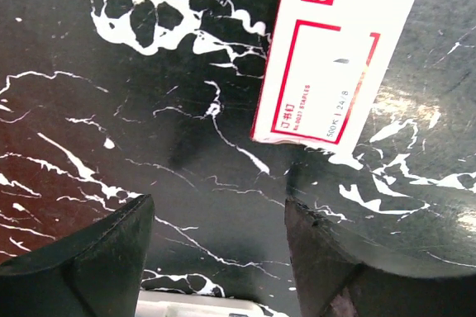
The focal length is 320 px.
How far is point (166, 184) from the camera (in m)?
0.166
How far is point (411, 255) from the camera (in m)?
0.160
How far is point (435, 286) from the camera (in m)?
0.046
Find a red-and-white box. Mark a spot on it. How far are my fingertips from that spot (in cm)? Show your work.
Where the fingertips would meet: at (217, 202), depth ≈ 14.9 cm
Red-and-white box: at (345, 8), depth ≈ 9.8 cm
Forward = object depth - fingertip depth = 9.8 - 14.9 = -5.1 cm
Right of the fingertips ≈ 4.0 cm
Down from the fingertips ≈ -6.6 cm
Distance = √(forward² + right² + down²) = √((-5.1)² + 4.0² + (-6.6)²) = 9.3 cm
